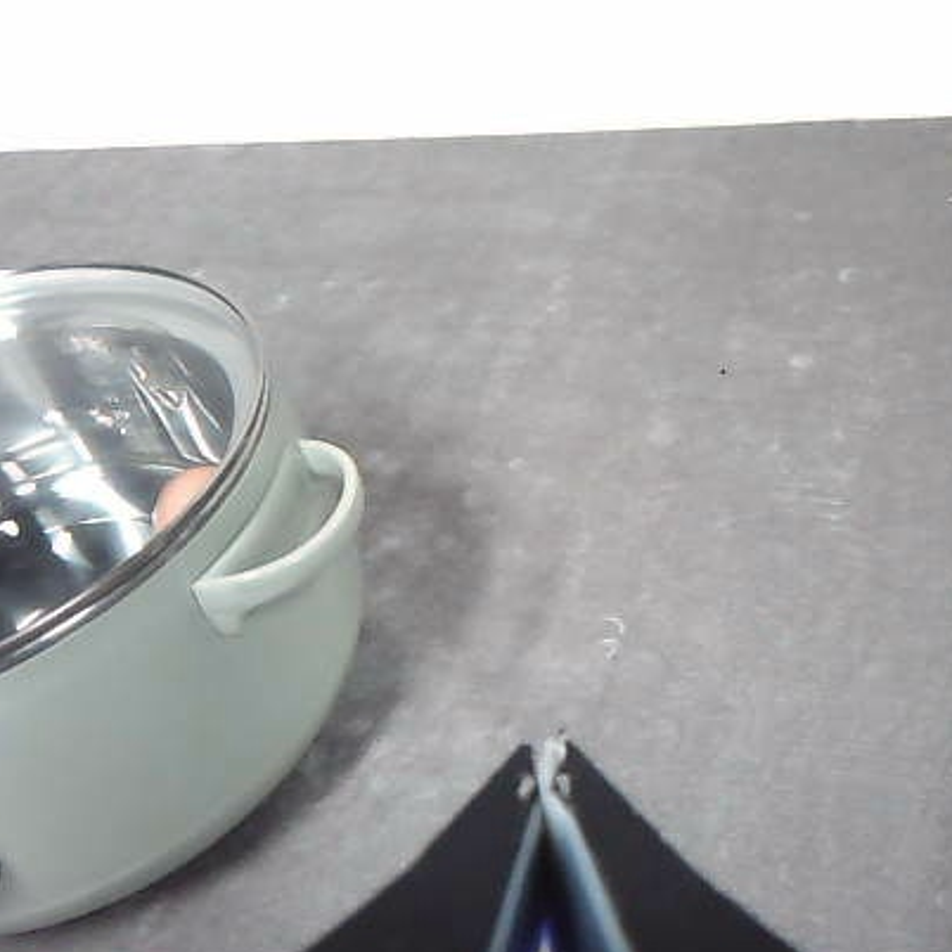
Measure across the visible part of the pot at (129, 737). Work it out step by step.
Physical size ≈ 25.1 cm
Opposite edges: (67, 266), (67, 920)
Size in pixels = 920 − 266 = 654 px
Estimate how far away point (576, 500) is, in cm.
50.7
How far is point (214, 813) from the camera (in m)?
0.368
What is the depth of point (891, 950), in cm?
33.9
